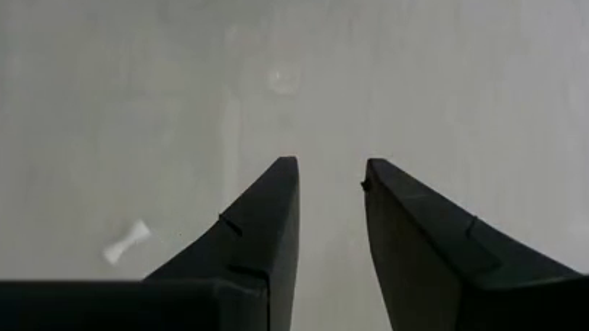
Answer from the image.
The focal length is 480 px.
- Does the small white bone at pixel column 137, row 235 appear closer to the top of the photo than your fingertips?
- no
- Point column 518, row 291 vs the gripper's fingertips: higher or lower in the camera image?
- lower
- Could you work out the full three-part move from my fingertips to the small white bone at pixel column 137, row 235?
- left 9.3 centimetres, then down 9.2 centimetres, then forward 10.8 centimetres
